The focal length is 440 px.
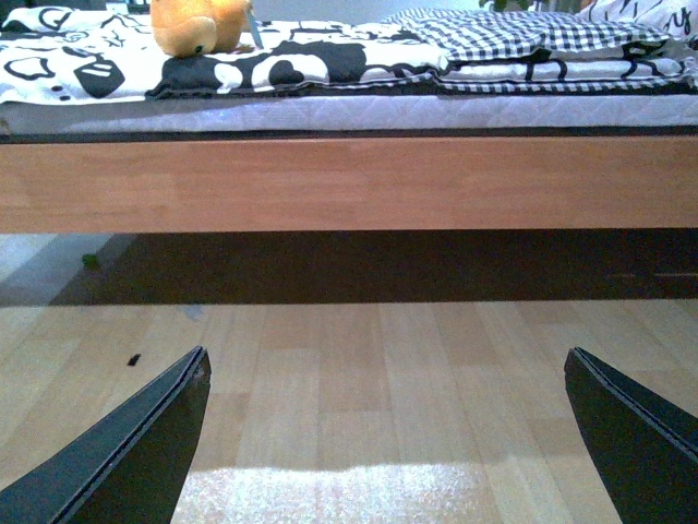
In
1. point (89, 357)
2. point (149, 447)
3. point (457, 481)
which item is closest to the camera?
point (149, 447)

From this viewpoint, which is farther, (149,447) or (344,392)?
(344,392)

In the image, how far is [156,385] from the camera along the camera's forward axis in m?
0.09

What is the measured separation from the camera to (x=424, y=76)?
732 millimetres

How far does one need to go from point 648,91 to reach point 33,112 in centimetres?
104.5

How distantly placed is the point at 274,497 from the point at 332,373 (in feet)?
0.88

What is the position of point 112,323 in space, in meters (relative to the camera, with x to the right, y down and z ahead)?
(-0.531, 0.129, 0.972)

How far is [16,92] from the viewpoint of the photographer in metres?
0.69

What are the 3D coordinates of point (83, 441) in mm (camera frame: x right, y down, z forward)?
(-44, 29, 71)

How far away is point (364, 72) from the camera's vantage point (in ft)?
2.36

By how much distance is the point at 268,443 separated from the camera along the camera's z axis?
2.332 feet

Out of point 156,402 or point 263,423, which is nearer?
point 156,402

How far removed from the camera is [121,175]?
0.73 metres

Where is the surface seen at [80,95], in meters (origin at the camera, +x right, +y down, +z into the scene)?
(-0.443, -0.282, 0.708)

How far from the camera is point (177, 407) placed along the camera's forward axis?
84 mm

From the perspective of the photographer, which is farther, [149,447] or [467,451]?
[467,451]

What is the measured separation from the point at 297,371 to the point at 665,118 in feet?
2.66

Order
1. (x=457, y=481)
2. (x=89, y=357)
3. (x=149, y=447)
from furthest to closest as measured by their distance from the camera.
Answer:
(x=89, y=357) → (x=457, y=481) → (x=149, y=447)

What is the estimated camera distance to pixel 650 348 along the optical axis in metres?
0.91

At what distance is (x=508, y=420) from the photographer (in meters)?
0.75

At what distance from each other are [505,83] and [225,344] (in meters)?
0.74

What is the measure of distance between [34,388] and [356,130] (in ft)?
2.51

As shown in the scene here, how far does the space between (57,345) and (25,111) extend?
473mm
